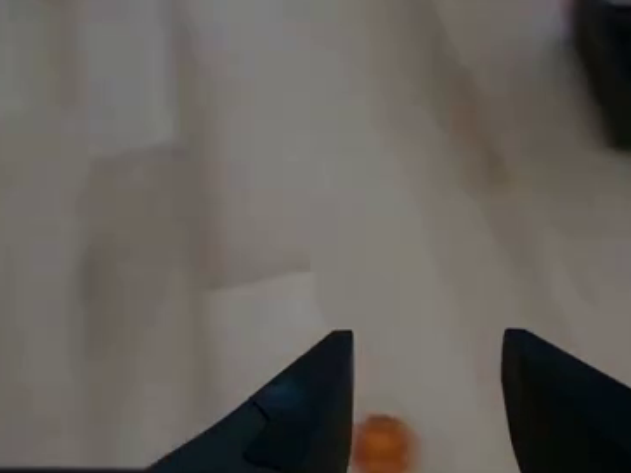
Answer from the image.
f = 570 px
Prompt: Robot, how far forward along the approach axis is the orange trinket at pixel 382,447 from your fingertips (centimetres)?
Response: 6.4 cm

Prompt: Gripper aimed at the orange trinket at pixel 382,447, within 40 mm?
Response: no

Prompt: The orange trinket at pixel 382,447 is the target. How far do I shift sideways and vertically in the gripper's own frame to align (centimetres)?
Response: left by 0.7 cm / down by 7.7 cm

